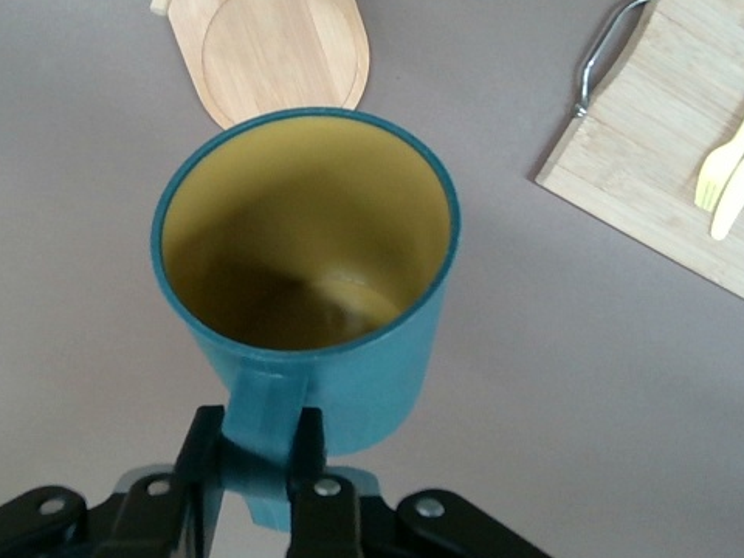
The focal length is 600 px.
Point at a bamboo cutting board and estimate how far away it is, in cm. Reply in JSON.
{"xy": [673, 98], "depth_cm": 47.5}
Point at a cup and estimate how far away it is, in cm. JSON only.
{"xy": [306, 231], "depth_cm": 22.3}
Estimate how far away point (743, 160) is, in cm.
48.7
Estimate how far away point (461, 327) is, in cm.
54.4
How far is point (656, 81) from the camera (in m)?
0.470
